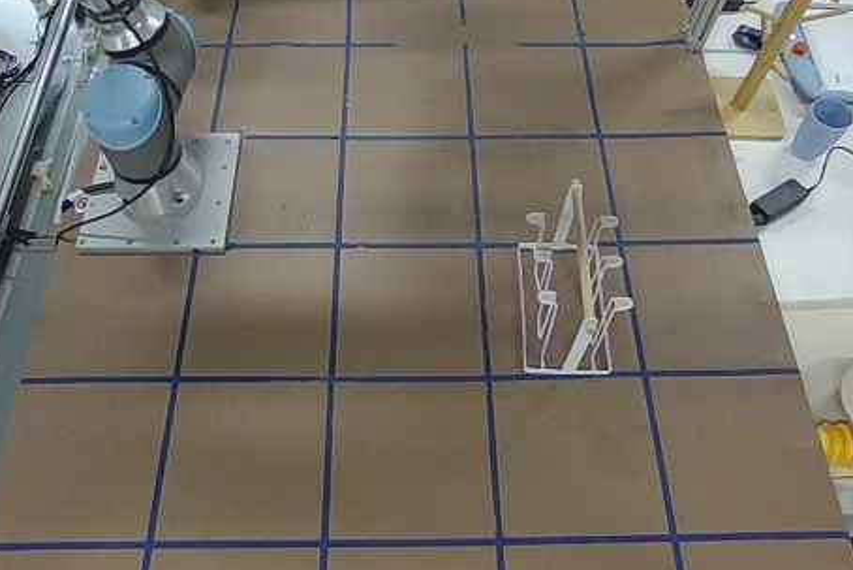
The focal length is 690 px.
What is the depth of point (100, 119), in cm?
102.1
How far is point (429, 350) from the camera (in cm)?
108.5
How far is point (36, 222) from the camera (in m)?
2.168
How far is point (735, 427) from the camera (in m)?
1.016
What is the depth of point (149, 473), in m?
0.993
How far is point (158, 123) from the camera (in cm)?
104.4
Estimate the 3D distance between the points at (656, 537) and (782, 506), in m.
0.184
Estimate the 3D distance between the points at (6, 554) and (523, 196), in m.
0.956
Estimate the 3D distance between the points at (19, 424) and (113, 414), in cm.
13.7
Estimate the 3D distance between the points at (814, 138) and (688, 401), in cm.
62.6
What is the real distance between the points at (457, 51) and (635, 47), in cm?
36.2
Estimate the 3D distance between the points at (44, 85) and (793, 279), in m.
2.230
